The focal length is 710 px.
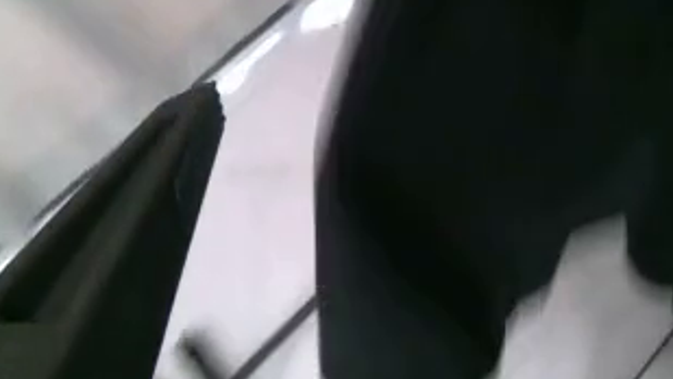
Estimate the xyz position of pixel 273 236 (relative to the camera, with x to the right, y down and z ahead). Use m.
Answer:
(-0.110, 0.084, 1.334)

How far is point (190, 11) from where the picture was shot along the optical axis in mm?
1482

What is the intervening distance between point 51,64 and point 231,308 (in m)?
0.569

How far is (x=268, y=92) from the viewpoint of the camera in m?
1.503

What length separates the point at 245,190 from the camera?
140.8 cm

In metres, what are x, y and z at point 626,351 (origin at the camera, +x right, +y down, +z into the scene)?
(0.426, 0.240, 1.017)

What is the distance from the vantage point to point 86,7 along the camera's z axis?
1331mm

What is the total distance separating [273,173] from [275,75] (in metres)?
0.242

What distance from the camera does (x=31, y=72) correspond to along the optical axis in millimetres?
1366

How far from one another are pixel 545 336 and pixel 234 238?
59.9cm

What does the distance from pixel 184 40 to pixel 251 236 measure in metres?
0.458

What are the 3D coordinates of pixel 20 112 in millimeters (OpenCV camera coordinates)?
(-588, -149, 1409)

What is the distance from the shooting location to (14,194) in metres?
1.479

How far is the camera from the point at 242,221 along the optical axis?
1376 millimetres

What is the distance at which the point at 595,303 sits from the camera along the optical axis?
1065 millimetres

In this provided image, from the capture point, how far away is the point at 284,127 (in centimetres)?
144.6
